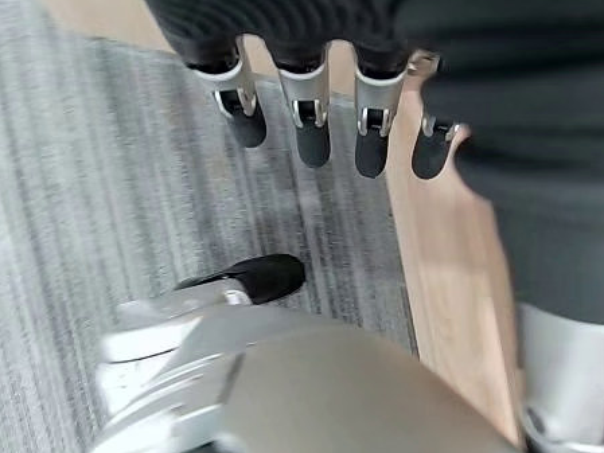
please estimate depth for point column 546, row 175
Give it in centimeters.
Somewhere near 5.0 cm.
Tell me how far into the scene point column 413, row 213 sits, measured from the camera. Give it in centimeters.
Approximately 60.6 cm.
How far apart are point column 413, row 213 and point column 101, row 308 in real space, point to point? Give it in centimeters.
It's about 45.3 cm.
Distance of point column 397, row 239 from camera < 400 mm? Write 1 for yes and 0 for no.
0
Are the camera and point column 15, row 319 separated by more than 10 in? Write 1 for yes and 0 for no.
1
